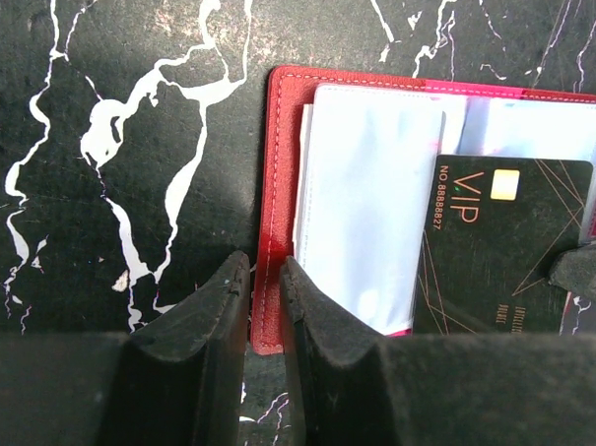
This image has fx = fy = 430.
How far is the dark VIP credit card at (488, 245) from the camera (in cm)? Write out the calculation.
Physical size: about 4.8 cm
Edge pixels: (422, 236), (557, 255)
Size in the image = sqrt((557 - 422)^2 + (255 - 236)^2) = 136 px
Distance from the camera = focal length * physical size / size in the image = 430 * 4.8 / 136 = 15.2 cm
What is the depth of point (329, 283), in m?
0.157
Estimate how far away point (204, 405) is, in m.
0.061
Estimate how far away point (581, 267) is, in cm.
14.8
